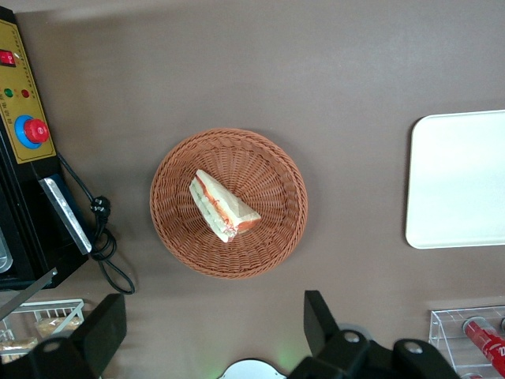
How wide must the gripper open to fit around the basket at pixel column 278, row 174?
29.3 cm.
